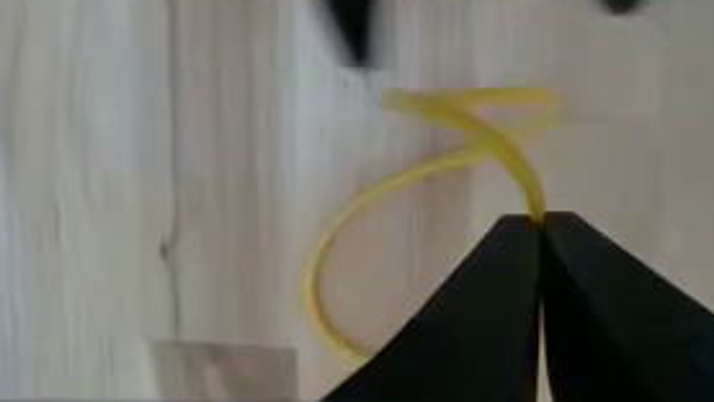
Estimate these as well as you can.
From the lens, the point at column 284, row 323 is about 0.218 metres away.
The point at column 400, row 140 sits 0.202 metres from the camera.
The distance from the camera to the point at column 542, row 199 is 0.194 metres.
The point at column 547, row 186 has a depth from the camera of 0.194 metres.
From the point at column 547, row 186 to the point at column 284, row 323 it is 0.075 metres.
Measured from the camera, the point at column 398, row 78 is 0.199 metres away.
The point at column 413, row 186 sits 0.203 metres from the camera.
